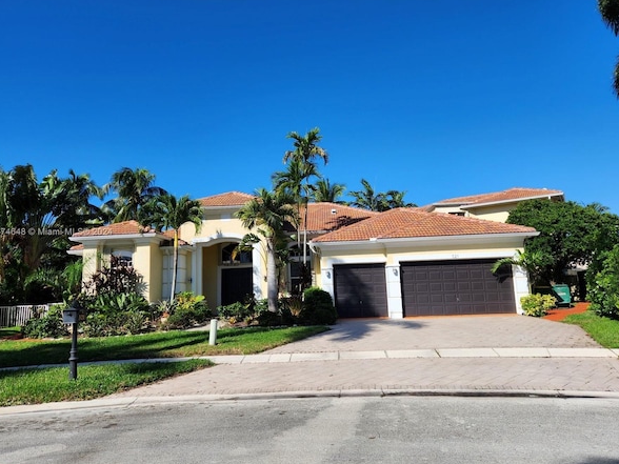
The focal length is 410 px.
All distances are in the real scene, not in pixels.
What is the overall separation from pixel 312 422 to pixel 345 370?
10.5 ft

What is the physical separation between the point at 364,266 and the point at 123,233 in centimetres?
1204

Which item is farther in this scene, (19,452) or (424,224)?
(424,224)

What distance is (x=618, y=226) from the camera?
70.4ft

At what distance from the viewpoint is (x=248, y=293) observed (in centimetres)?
2278

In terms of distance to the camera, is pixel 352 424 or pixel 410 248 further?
pixel 410 248

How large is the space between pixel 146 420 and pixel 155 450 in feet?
4.83

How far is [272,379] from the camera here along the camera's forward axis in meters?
8.60

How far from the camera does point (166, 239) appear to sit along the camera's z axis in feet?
69.7

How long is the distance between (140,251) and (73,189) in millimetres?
13526

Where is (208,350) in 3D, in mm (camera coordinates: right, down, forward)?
(-2796, 3312, 11494)

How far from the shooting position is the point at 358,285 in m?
18.9

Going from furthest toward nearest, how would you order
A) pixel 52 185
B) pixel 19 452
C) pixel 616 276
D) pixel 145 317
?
pixel 52 185 → pixel 145 317 → pixel 616 276 → pixel 19 452

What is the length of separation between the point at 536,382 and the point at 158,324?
550 inches

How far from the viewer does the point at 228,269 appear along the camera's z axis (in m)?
23.3

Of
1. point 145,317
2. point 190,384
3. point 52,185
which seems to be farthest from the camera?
point 52,185

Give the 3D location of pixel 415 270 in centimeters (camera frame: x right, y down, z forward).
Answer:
(484, 178, 1876)

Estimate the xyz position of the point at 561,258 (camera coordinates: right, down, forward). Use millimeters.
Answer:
(13281, 1384, 21498)

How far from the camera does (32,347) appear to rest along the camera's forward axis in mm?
13387

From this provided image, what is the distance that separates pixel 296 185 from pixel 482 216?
1824cm

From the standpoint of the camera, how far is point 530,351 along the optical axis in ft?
34.0

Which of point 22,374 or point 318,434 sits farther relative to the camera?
point 22,374

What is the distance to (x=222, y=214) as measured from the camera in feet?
70.5
